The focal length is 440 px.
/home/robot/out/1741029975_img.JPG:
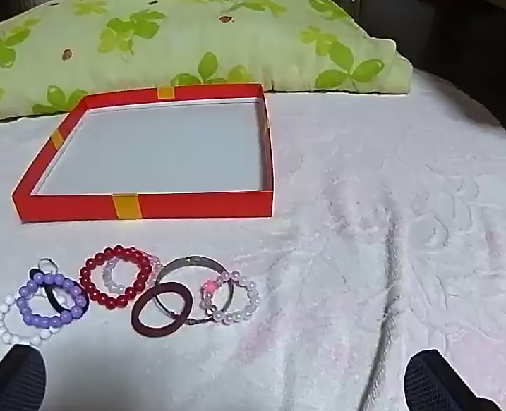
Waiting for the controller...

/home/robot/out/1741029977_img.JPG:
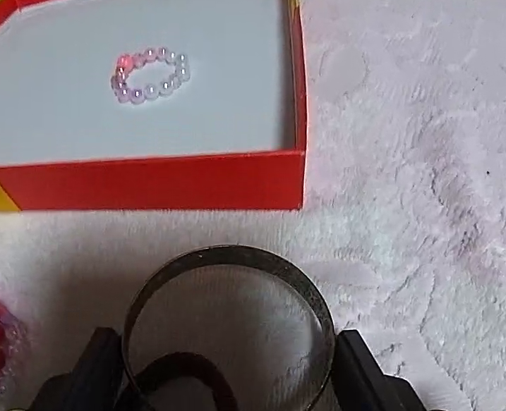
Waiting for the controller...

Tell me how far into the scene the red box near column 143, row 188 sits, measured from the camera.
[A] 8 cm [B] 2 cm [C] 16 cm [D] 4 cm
[C] 16 cm
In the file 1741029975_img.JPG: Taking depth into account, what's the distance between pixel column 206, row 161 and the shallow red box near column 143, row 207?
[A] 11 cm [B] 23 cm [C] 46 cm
[A] 11 cm
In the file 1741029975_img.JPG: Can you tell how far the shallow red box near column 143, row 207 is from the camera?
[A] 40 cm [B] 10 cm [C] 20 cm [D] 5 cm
[A] 40 cm
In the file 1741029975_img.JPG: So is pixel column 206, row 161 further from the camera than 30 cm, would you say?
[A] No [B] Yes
[B] Yes
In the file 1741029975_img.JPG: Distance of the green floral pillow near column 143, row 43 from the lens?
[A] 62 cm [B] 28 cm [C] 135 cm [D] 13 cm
[A] 62 cm
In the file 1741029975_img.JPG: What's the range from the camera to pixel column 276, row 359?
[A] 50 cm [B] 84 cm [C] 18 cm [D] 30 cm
[D] 30 cm
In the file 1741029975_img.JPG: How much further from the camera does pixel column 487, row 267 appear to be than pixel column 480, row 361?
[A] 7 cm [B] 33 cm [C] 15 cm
[A] 7 cm
